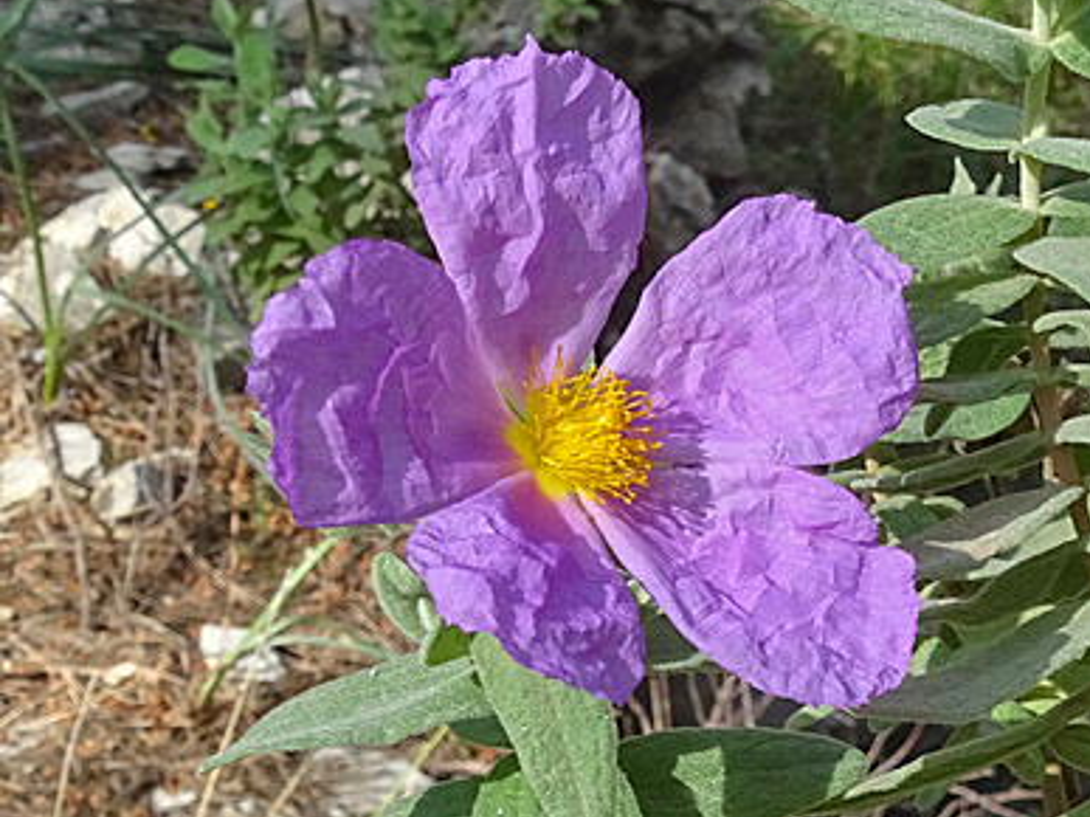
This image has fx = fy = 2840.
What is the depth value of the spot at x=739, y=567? 9.1 inches
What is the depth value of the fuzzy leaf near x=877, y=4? 9.4 inches
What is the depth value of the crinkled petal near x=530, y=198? 9.2 inches
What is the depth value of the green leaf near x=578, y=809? 8.5 inches
